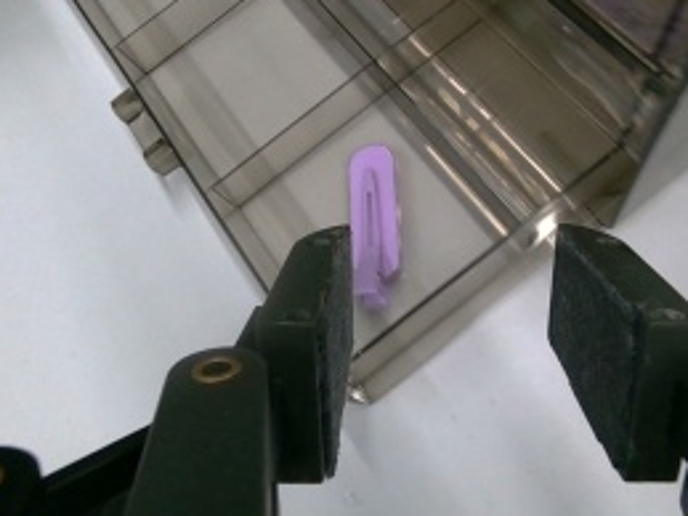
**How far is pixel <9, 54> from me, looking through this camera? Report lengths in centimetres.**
24.7 cm

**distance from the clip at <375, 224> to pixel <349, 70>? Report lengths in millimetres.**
62 mm

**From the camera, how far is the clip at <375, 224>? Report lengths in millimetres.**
176 mm

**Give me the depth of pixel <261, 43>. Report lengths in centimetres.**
21.4 cm

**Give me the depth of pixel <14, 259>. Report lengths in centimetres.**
21.5 cm

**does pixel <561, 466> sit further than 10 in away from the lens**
No

